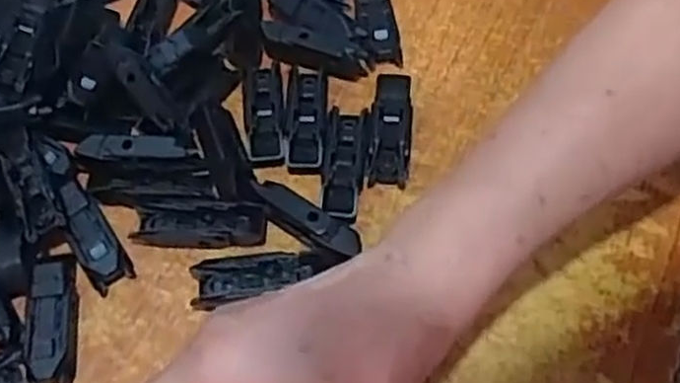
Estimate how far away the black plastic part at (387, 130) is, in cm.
42.1
